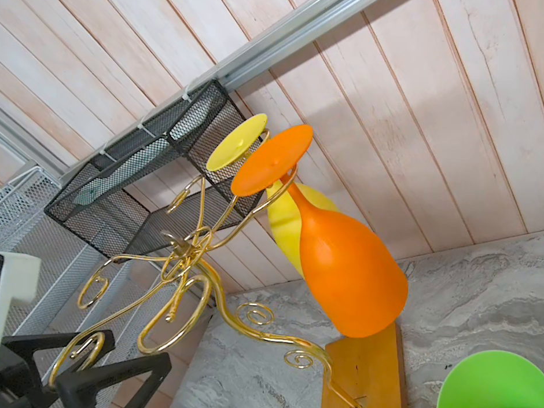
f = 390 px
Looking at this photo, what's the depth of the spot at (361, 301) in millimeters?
342 millimeters

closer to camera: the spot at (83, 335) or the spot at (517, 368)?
The spot at (517, 368)

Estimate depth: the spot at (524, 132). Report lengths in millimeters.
426 millimeters

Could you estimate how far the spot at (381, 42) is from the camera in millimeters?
444 millimeters

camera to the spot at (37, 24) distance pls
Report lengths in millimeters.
616 millimeters

